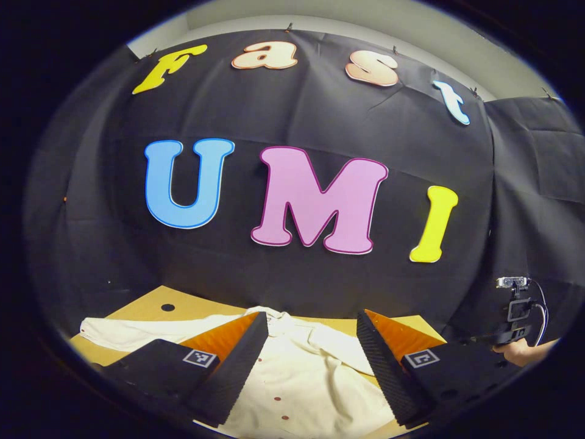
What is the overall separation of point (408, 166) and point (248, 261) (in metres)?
0.612

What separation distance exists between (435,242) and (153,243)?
104.8 centimetres

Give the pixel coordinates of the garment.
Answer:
[314, 378]

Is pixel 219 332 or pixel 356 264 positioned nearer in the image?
pixel 219 332

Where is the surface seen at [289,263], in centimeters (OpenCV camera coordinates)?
(-1.2, 15.5, 59.0)

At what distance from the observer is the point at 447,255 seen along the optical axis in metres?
0.552

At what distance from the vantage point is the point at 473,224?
0.520 meters

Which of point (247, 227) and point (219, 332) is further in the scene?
point (247, 227)

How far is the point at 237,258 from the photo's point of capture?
0.600 metres

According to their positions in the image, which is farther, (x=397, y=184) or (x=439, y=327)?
(x=439, y=327)

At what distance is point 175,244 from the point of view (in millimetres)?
607

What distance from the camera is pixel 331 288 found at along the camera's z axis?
0.599m

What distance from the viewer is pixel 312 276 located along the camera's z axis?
594 millimetres

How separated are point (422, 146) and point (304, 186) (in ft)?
1.382

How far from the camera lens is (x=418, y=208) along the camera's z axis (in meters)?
0.524

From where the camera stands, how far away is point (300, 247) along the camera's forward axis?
57.6cm

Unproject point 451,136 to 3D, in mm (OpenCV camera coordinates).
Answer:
(567, -355, 470)

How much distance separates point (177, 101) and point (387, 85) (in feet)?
2.453
